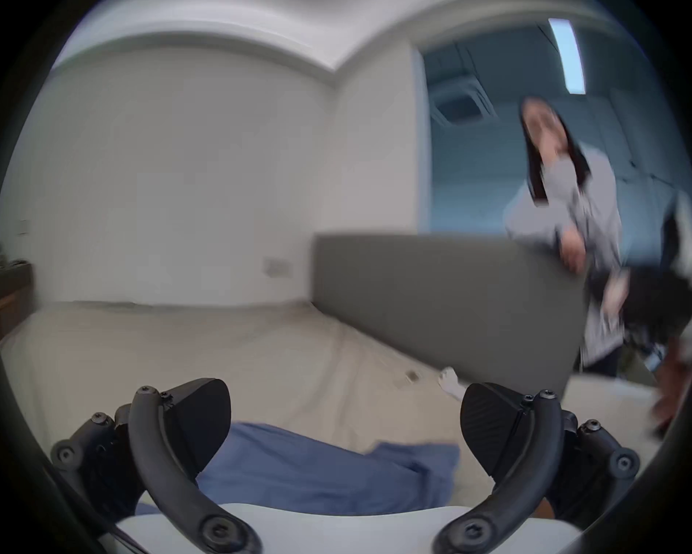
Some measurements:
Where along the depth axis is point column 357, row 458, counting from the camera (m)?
Approximately 0.337 meters.
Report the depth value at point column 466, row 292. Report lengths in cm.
62.9 centimeters or so.
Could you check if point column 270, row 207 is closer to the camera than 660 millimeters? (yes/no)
no
